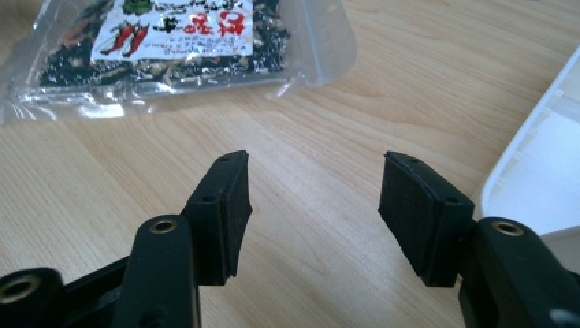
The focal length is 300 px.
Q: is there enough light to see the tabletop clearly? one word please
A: yes
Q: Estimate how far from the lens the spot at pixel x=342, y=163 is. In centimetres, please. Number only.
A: 18.4
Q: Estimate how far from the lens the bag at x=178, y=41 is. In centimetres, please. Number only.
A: 22.2
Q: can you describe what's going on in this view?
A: two black gripper fingers are held apart over a light wood-grain surface. a clear plastic package with dark contents and a label with red peppers on it is at the top left. part of a white container shows at the right edge.
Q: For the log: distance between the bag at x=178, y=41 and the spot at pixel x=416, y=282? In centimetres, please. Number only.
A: 22.3
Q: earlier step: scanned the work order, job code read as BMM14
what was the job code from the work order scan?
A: the job code was BMM14.
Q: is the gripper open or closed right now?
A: open, with nothing between the fingers
